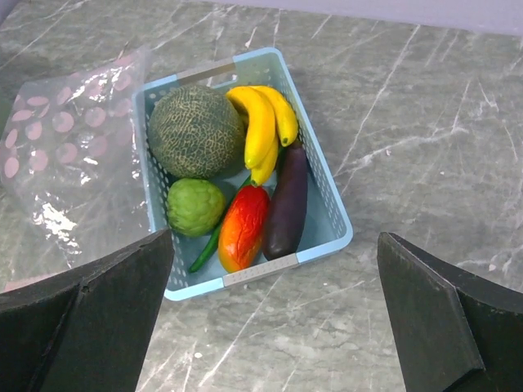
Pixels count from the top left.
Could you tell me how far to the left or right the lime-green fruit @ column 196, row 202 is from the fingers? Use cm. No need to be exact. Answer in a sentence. The side offset from the fingertips to the lime-green fruit @ column 196, row 202 works out to 10 cm to the left.
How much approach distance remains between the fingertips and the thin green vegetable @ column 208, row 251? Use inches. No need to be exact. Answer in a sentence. The forward distance from the fingertips along the tool axis to the thin green vegetable @ column 208, row 251 is 6 in.
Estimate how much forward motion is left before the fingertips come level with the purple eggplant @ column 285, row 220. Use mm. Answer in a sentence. In the gripper's forward direction, the gap from the tips to the purple eggplant @ column 285, row 220 measures 153 mm.
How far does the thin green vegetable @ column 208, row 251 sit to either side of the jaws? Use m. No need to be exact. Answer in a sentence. The left-right offset of the thin green vegetable @ column 208, row 251 with respect to the end effector is 0.10 m to the left.
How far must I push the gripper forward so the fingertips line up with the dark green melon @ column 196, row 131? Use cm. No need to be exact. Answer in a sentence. The along-axis distance from the fingertips to the dark green melon @ column 196, row 131 works out to 24 cm.
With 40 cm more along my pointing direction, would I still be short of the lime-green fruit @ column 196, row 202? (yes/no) no
